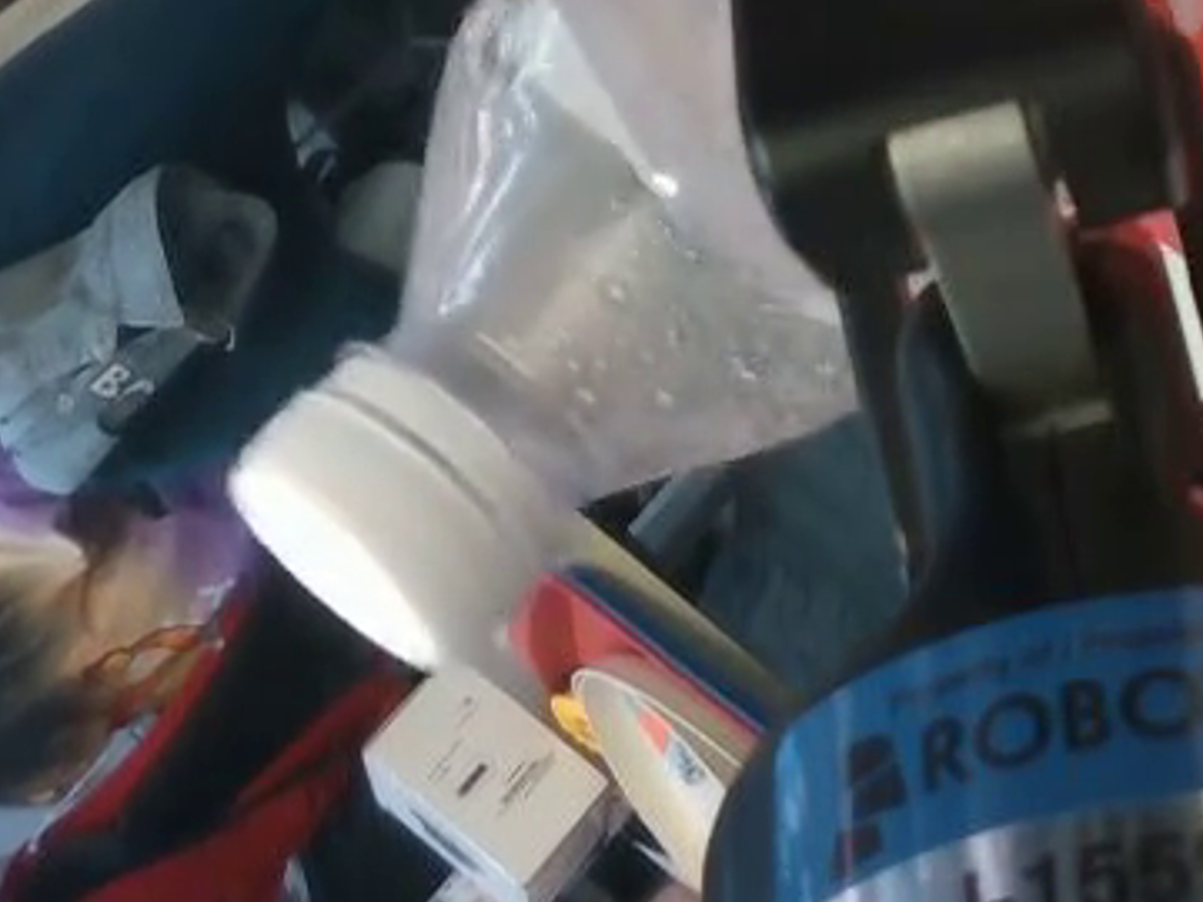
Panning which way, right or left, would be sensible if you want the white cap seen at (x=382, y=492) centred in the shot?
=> left
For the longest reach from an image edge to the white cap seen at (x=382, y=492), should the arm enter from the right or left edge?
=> right
